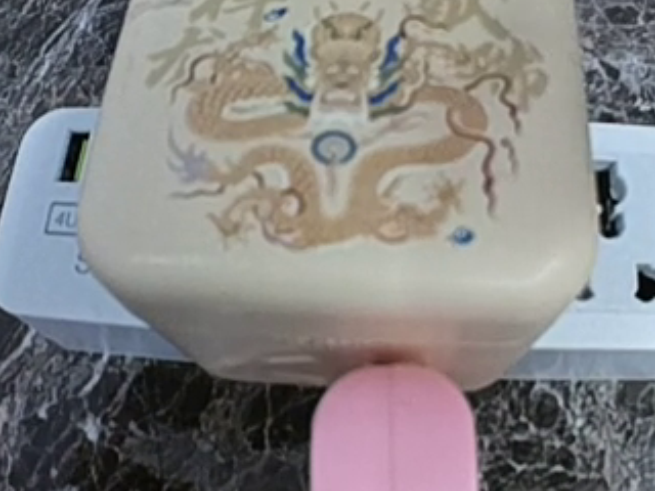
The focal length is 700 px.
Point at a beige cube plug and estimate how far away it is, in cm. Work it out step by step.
Position in the image: (338, 172)
Edges: (97, 133), (588, 148)
Size in pixels = sqrt((588 - 97)**2 + (148 - 133)**2) = 491 px
Real size ~ 5.3 cm
Distance from the camera = focal length * real size / size in pixels = 700 * 5.3 / 491 = 7.6 cm
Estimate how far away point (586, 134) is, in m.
0.074
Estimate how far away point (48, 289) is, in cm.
13.0
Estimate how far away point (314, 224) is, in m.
0.068
